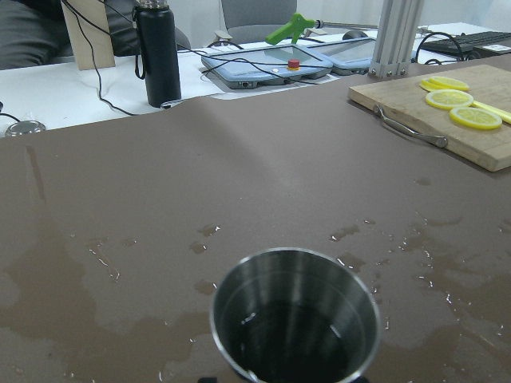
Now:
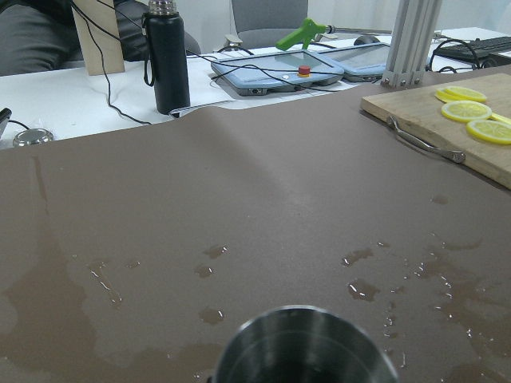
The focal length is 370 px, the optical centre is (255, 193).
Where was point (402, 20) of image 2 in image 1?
[387, 12]
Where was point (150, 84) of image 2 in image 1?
[141, 77]
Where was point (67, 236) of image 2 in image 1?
[64, 218]
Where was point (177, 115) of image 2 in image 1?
[168, 107]
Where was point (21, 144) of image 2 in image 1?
[14, 134]
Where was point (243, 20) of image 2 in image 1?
[232, 16]
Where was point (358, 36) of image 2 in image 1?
[347, 31]
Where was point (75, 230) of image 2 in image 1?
[72, 213]
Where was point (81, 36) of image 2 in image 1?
[71, 31]
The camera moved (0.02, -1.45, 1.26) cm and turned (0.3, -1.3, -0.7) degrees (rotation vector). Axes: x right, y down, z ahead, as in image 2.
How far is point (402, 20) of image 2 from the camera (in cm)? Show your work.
Match in image 1: (387, 12)
Lens distortion: small
Without the rotation = (387, 12) rotated by (-0.3, 1.3, 0.7) degrees = (398, 15)
Parallax in y = 15 - 20 = -5 px, too small to triangulate
Estimated depth ≈ 56.5 cm
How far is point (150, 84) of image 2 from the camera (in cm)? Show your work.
Match in image 1: (141, 77)
Lens distortion: small
Without the rotation = (141, 77) rotated by (-0.3, 1.3, 0.7) degrees = (152, 79)
Parallax in y = 79 - 84 = -5 px, too small to triangulate
Estimated depth ≈ 73.5 cm
